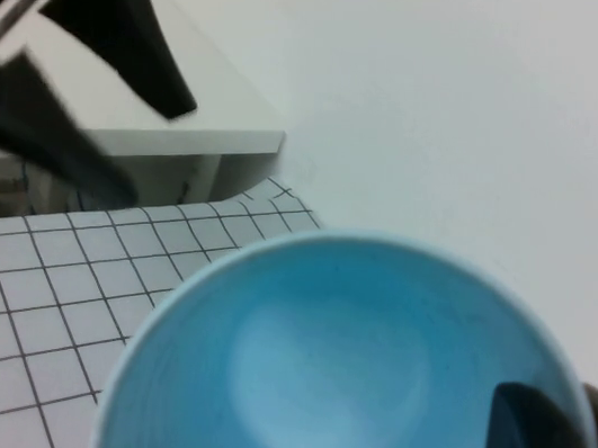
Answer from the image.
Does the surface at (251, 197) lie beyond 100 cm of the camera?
No
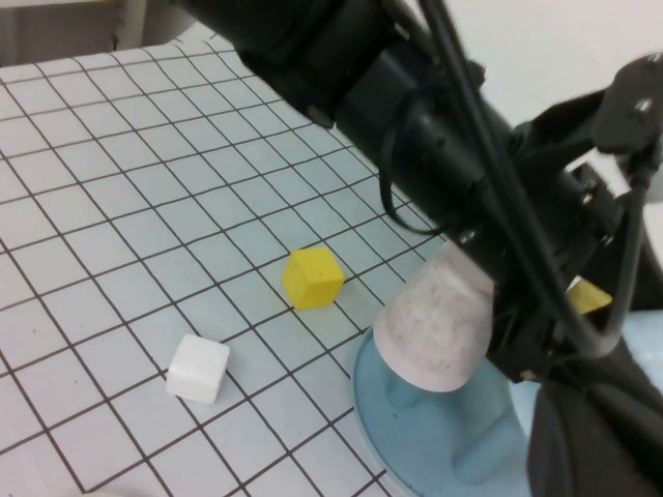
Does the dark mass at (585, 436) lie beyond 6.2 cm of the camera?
Yes
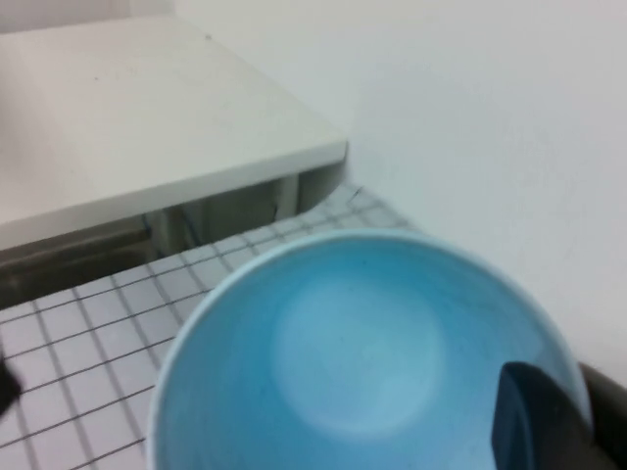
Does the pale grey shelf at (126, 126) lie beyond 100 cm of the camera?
No
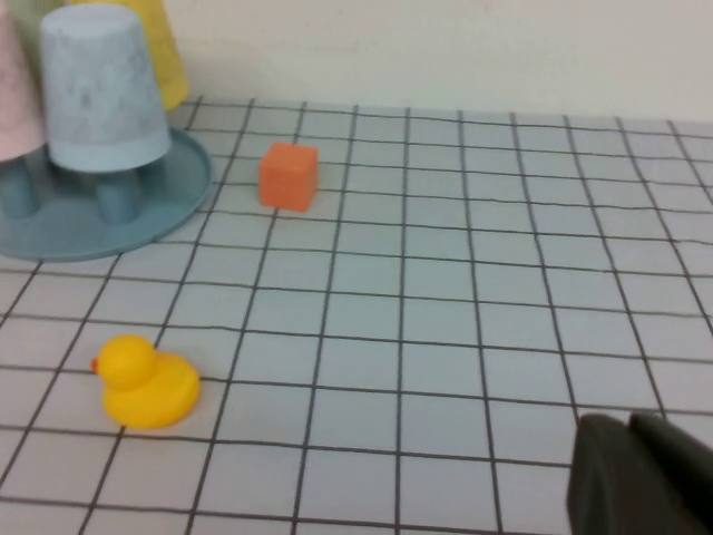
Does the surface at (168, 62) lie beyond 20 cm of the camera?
Yes
